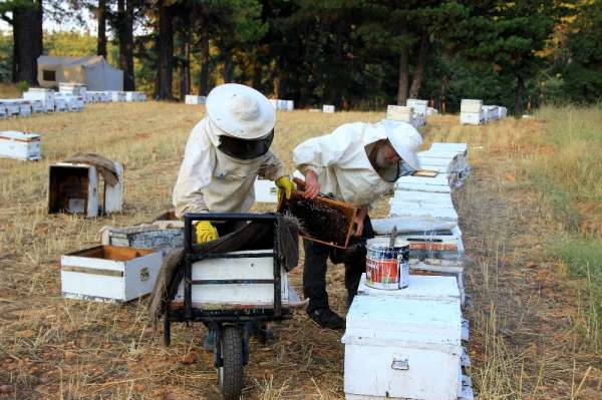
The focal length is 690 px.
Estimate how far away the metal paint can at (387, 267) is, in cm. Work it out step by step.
Endpoints: (387, 238), (387, 289)
Real size ≈ 30.9 cm
Size in the image = 289 - 238 = 51 px
Distance from the camera = focal length × real size / size in the image = 690 × 30.9 / 51 = 418.1 cm
